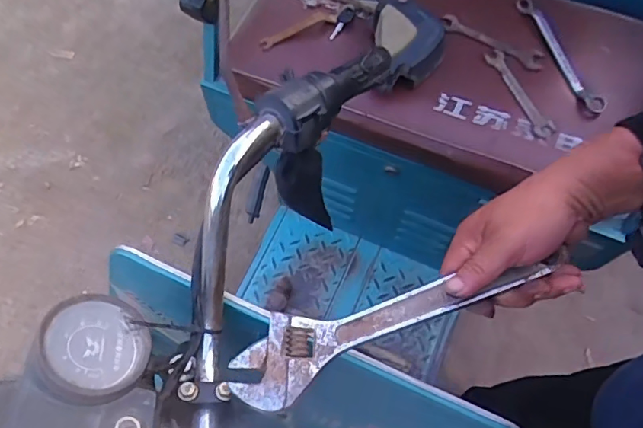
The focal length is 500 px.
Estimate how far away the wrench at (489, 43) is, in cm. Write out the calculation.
Opposite edges: (442, 22), (542, 64)
Physical size across the line of sight ≈ 16.2 cm
Size in the image = √((542 - 442)² + (64 - 22)²) = 108 px
Distance = focal length · physical size / size in the image = 500 · 16.2 / 108 = 75.0 cm
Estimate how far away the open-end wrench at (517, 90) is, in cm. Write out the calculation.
Opposite edges: (490, 49), (549, 139)
Physical size across the line of sight ≈ 15.4 cm
Size in the image = √((549 - 490)² + (139 - 49)²) = 108 px
Distance = focal length · physical size / size in the image = 500 · 15.4 / 108 = 71.3 cm
